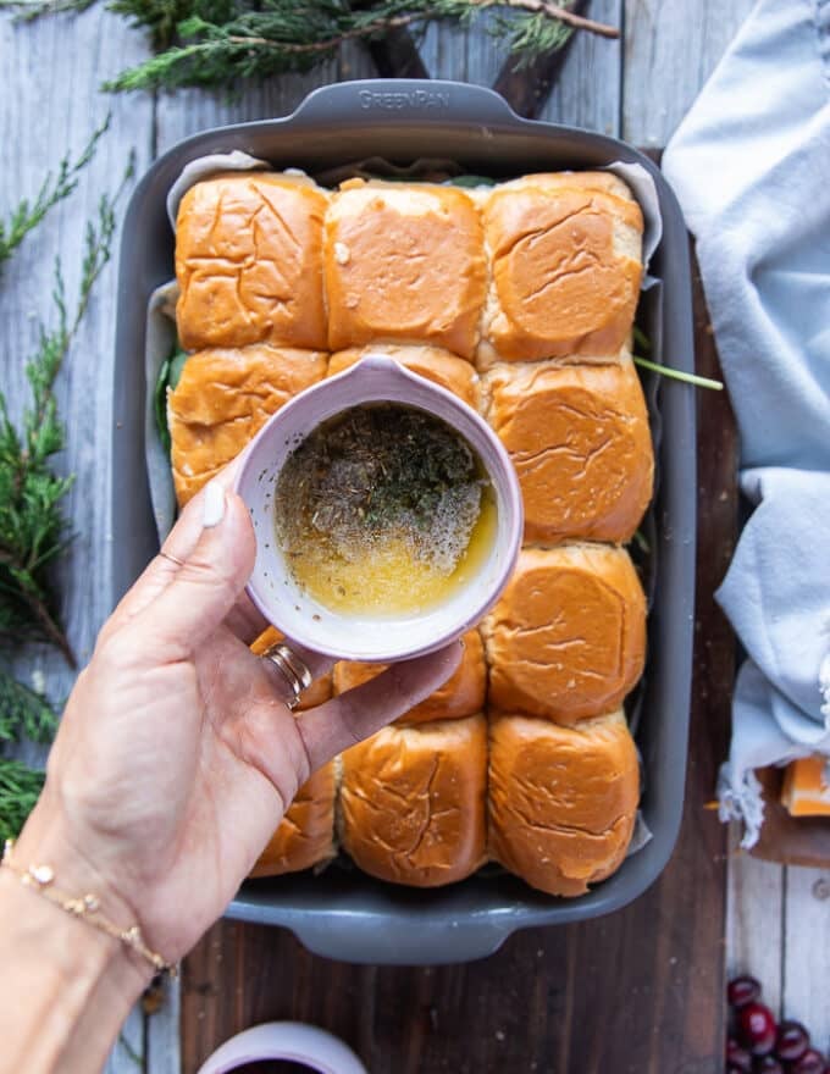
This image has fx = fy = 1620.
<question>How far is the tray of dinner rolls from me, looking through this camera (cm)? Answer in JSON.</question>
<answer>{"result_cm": 62.8}</answer>
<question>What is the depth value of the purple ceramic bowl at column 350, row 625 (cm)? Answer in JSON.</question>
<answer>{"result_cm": 55.5}</answer>
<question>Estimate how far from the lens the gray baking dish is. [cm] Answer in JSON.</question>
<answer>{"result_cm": 65.9}</answer>
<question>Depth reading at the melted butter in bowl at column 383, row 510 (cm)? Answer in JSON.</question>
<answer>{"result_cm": 56.6}</answer>
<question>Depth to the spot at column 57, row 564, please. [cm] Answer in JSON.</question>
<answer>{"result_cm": 72.0}</answer>
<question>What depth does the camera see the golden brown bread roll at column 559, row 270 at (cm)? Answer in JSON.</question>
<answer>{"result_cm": 62.5}</answer>
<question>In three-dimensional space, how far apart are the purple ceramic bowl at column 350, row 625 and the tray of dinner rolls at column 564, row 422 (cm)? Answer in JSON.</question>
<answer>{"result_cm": 13.1}</answer>
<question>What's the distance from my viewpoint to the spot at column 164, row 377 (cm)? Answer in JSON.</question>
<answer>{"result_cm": 66.9}</answer>
